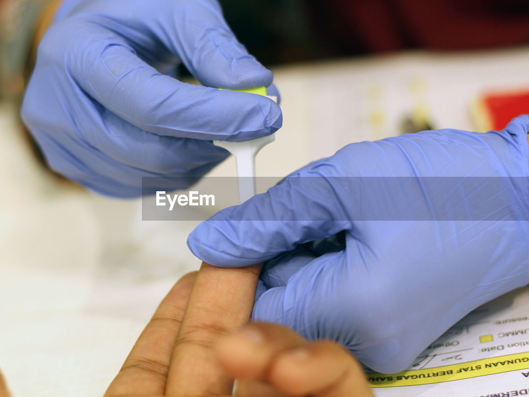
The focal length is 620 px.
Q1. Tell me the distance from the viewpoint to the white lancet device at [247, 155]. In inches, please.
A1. About 7 inches from the camera.

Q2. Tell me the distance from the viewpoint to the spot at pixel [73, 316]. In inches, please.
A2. About 8 inches from the camera.

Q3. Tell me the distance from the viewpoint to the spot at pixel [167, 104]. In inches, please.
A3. About 7 inches from the camera.

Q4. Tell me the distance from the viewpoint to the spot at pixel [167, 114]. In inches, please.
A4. About 7 inches from the camera.

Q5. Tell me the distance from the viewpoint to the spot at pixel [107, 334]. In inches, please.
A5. About 8 inches from the camera.

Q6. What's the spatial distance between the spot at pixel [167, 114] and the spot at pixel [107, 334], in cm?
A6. I'd say 7 centimetres.

